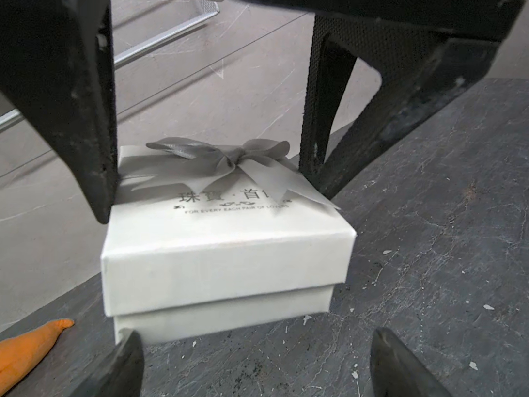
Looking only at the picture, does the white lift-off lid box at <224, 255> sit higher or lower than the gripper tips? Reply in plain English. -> In the picture, the white lift-off lid box at <224, 255> appears higher than the gripper tips.
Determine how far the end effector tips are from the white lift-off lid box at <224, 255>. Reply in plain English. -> It's 3.0 centimeters.
